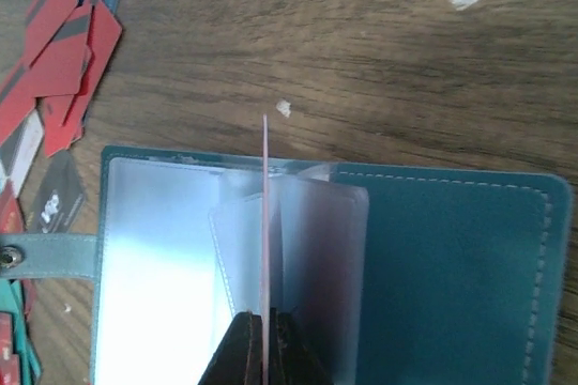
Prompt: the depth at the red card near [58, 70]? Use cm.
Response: Estimated at 27.0 cm.

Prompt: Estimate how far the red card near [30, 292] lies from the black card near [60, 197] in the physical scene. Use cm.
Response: Close to 7.9 cm.

